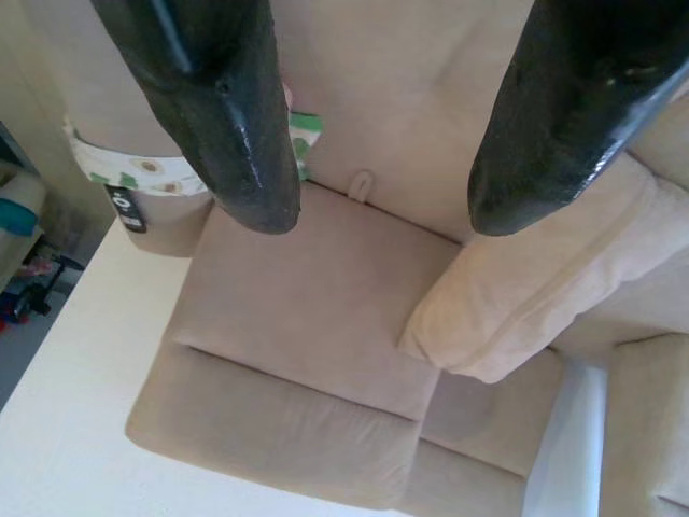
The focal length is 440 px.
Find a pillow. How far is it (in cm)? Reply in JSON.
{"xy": [539, 280], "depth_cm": 72.9}
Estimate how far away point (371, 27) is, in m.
0.578
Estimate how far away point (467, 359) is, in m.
0.879
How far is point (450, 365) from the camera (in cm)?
90.9
